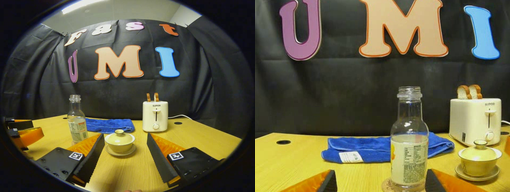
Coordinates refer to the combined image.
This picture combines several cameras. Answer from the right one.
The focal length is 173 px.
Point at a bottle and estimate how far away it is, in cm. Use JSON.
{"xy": [408, 143], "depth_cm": 23.5}
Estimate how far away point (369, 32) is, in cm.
60.7
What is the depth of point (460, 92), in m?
0.560
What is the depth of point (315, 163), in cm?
38.8
